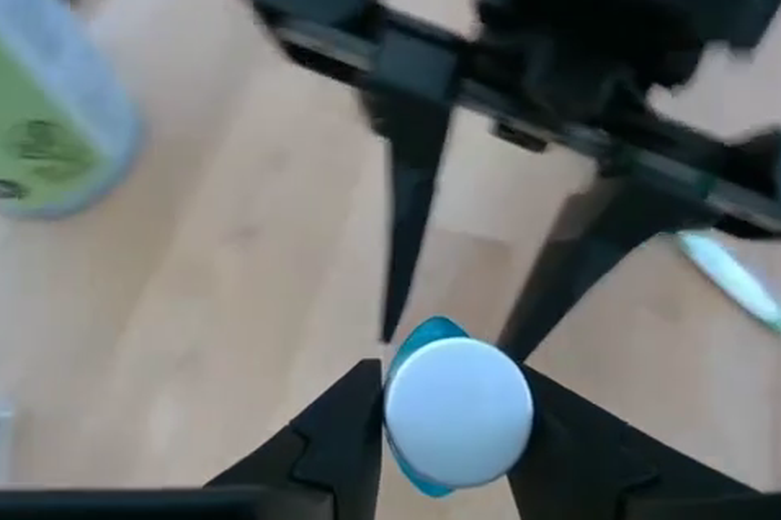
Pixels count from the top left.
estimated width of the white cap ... 23 mm
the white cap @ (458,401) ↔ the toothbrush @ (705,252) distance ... 250 mm
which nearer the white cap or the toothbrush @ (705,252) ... the white cap
